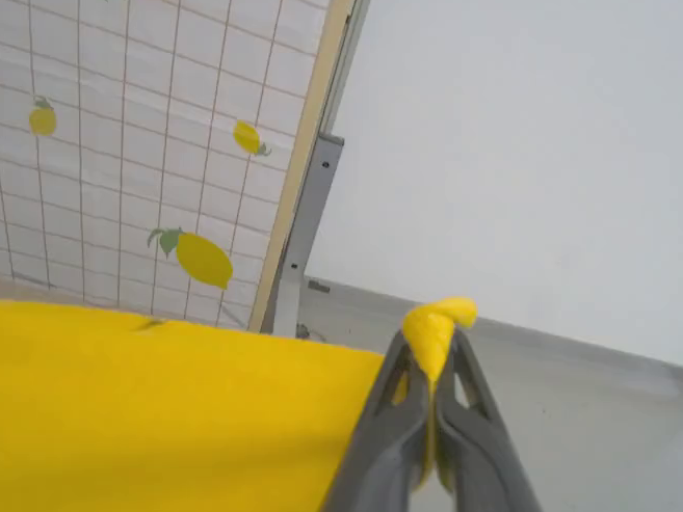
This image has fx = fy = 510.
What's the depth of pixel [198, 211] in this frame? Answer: 0.725 meters
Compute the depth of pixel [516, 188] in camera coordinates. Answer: 0.885 meters
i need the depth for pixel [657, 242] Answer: 0.937 meters
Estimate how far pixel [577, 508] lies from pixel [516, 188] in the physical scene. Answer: 0.586 meters
